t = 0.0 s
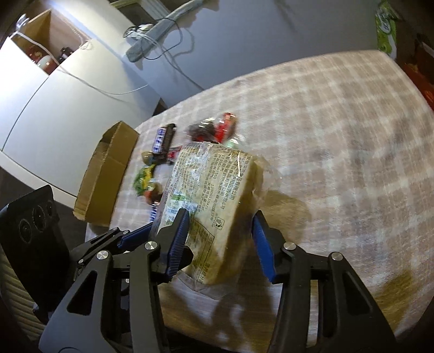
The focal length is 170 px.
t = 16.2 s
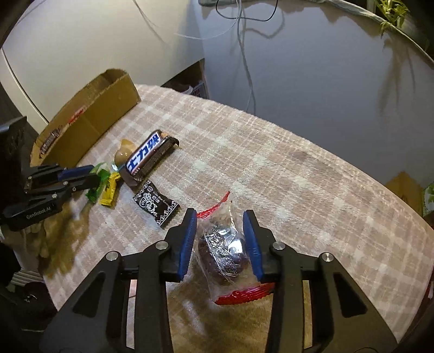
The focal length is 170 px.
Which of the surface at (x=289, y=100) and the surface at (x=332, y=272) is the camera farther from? surface at (x=289, y=100)
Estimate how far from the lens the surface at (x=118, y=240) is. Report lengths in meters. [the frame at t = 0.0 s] 0.136
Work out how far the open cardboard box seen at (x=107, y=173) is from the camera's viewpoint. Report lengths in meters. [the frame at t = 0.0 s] 0.311
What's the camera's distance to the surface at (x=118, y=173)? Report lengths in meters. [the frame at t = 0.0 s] 0.338
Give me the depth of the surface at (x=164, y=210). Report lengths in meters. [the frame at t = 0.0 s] 0.146
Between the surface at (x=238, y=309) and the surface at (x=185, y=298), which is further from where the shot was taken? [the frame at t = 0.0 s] surface at (x=185, y=298)
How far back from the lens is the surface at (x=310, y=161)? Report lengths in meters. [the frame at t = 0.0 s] 0.152
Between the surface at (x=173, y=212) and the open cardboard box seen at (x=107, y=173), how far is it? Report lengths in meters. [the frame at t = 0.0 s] 0.272
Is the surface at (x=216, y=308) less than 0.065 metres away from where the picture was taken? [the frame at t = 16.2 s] No.
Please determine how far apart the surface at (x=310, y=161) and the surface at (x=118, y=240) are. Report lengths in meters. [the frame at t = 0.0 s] 0.211
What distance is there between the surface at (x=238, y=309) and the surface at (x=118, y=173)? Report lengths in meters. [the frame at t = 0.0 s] 0.356
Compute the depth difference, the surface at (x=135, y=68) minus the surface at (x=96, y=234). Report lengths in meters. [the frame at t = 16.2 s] 0.264
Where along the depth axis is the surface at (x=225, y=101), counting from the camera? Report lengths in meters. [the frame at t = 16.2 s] 0.777
